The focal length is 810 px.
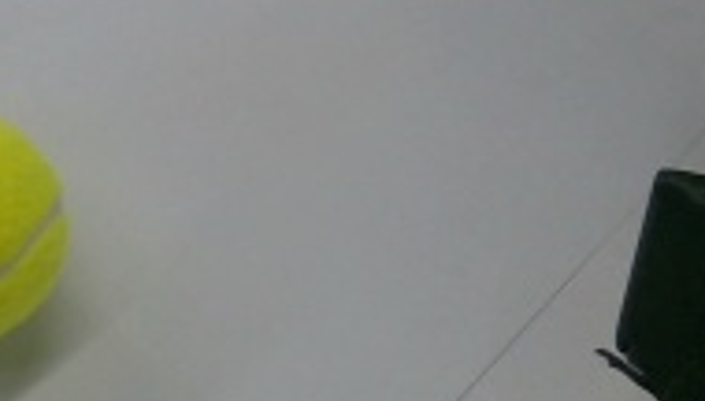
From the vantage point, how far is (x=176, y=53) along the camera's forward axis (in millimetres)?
318

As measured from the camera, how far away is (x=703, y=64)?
0.407 metres

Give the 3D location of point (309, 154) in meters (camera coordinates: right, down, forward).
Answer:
(-0.017, -0.017, 0.303)

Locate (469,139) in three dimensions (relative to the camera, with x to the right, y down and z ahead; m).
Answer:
(0.044, -0.023, 0.332)

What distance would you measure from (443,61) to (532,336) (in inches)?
5.21

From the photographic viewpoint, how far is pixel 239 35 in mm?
334

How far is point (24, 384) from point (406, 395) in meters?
0.115

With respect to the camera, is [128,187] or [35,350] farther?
[128,187]

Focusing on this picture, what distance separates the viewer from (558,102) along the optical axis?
36.2cm

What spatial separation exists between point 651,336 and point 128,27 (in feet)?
0.882

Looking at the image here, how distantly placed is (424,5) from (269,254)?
0.537ft

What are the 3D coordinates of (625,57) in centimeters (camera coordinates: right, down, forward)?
(11.9, -6.3, 39.5)

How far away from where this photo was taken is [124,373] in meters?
0.226

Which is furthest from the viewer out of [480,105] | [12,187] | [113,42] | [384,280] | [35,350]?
[480,105]

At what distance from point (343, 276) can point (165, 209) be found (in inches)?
2.52

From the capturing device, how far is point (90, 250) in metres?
0.249

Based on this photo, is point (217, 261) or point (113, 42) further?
point (113, 42)

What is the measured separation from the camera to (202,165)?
0.935 ft

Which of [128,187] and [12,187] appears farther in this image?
[128,187]

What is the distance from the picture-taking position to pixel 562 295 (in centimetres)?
29.4

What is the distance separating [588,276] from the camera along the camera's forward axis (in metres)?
0.303

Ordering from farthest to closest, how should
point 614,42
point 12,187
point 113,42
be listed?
point 614,42 → point 113,42 → point 12,187

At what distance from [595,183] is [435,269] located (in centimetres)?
8.7
